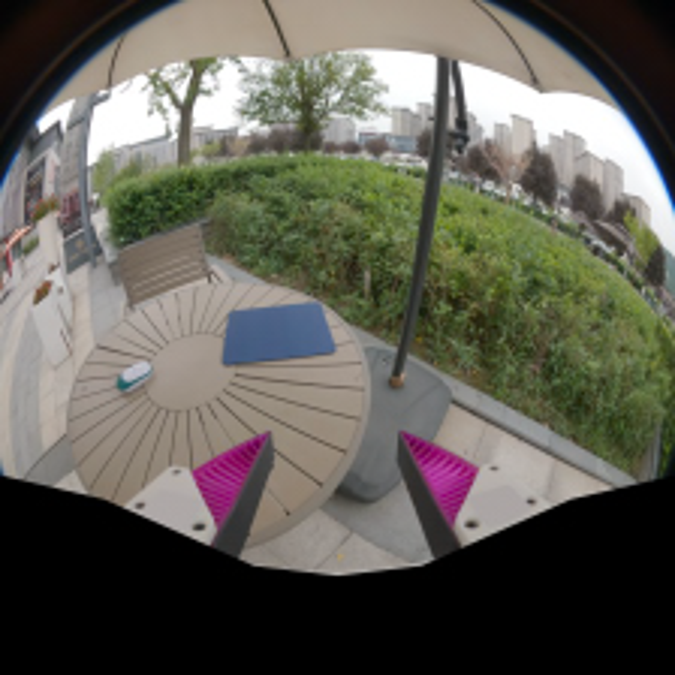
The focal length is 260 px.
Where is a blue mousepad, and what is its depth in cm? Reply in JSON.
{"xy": [278, 332], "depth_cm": 61.5}
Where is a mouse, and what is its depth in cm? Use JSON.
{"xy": [134, 375], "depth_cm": 44.0}
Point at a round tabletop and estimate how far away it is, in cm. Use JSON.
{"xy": [182, 423], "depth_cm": 40.4}
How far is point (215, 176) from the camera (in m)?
2.874
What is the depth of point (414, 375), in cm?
134.9
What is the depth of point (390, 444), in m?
1.041
